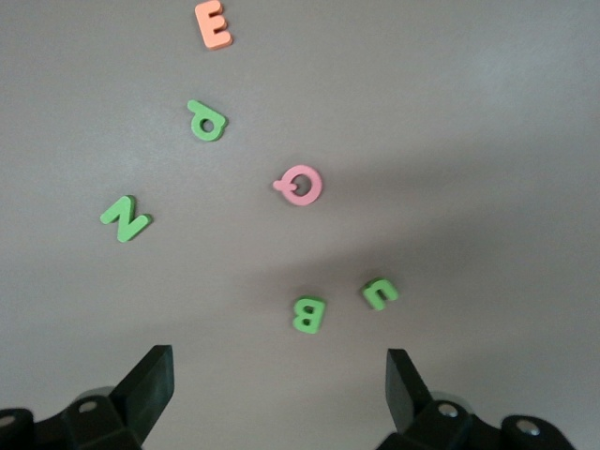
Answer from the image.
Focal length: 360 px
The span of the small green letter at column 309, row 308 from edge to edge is 2.5 cm.
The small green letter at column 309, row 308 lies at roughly 32.6 cm from the camera.
